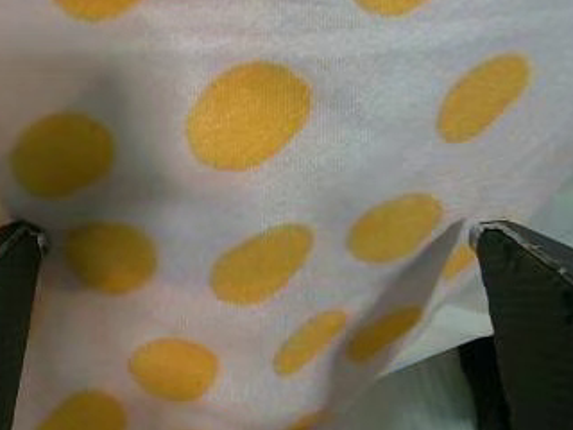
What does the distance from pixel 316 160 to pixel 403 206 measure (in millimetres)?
19

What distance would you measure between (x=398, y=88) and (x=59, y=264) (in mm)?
54

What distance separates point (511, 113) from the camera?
11.0 cm

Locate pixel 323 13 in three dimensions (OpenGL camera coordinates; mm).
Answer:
(4, 25, -89)

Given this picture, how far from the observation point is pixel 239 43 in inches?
3.46

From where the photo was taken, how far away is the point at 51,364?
0.109 m

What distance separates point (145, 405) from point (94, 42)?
2.36 inches

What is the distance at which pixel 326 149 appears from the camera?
10.0 centimetres

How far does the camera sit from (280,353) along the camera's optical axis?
0.388 ft

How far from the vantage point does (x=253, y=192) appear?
99 millimetres

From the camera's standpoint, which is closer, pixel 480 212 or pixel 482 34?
pixel 482 34

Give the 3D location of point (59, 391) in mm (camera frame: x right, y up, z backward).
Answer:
(-35, -27, -111)

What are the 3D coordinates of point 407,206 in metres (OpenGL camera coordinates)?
(0.018, 0.001, -0.112)

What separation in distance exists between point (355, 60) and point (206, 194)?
26 millimetres

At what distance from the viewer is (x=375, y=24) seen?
3.61 inches

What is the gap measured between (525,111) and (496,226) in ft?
0.059

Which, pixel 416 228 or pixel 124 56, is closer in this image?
pixel 124 56

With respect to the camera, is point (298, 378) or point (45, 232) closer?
point (45, 232)

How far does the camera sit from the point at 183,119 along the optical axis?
9.1 centimetres

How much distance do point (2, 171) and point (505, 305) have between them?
0.230 ft

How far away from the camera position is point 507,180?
12.0cm
